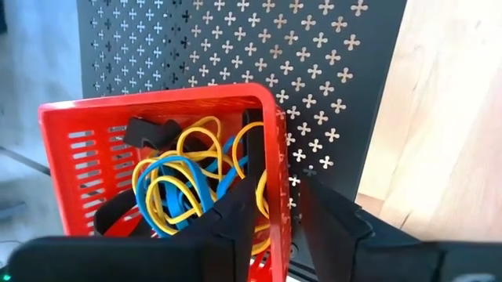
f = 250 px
From the wrist camera's view, on which side of the gripper, right or left, could another object sit while sharing the small black clip at pixel column 153, row 134's side?
left

Should the gripper head right in the camera's view if it wants to get sideways closer to the small black clip at pixel column 153, row 134?
no

If you read the photo like a line of Hebrew text, does the red basket at pixel column 161, row 169 come before or after the middle?
after

